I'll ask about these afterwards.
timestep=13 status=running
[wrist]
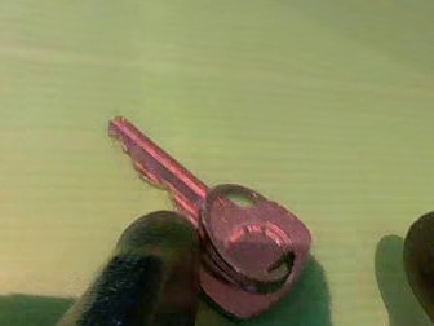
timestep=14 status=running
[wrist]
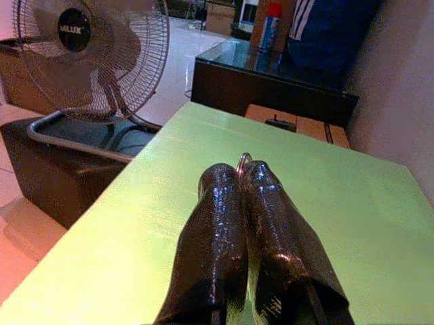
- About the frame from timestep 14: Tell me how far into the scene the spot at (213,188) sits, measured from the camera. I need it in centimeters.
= 7.7
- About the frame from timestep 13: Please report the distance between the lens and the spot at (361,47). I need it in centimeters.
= 16.9
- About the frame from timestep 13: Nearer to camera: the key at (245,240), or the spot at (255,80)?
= key at (245,240)
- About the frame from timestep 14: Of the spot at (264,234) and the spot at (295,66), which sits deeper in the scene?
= spot at (295,66)
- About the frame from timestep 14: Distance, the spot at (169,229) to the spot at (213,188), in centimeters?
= 23.9
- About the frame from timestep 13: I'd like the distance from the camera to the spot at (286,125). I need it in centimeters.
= 14.2
